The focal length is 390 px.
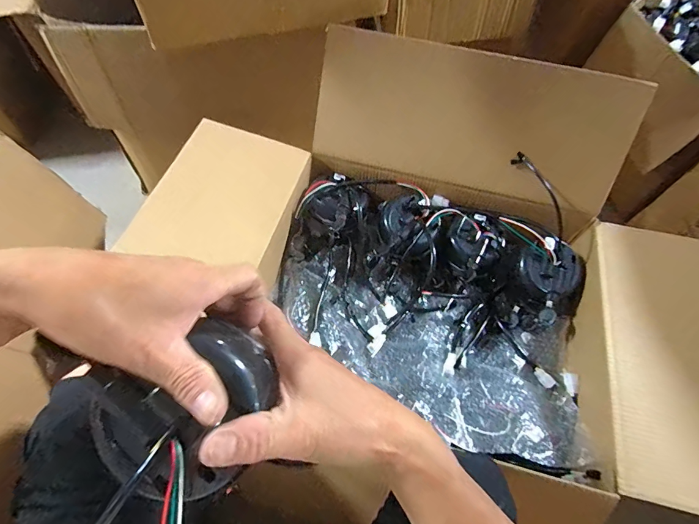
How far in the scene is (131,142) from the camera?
912 mm

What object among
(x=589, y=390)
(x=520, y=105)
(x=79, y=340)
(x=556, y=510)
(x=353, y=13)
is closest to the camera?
(x=79, y=340)

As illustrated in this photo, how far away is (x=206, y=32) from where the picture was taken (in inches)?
27.02

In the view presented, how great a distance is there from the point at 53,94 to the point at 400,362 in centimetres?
130.0

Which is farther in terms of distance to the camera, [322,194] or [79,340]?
[322,194]

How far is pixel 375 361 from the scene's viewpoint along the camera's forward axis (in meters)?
0.615

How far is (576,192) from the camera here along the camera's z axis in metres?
0.667

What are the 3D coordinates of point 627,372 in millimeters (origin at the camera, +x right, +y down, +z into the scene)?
(387, 153, 539)

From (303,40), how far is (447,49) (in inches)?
11.60

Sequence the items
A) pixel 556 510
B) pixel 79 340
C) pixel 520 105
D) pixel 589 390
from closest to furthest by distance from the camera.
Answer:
1. pixel 79 340
2. pixel 556 510
3. pixel 589 390
4. pixel 520 105

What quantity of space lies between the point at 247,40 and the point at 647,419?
2.808 ft

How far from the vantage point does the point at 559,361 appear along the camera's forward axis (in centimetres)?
65.1

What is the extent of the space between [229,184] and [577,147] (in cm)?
58.0

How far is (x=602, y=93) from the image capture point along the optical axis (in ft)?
1.931

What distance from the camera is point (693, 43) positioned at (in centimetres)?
100.5

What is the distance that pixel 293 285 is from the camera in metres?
0.688

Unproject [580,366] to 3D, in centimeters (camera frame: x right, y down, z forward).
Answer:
(35.9, 16.3, 60.2)

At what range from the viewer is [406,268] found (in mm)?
713

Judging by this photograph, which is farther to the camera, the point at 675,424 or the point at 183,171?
the point at 183,171

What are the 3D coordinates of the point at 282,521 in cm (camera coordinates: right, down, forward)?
(-8.5, 32.7, 49.0)

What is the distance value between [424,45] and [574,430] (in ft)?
2.007

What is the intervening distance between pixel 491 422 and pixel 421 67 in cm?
54.2

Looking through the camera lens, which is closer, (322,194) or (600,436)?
(600,436)
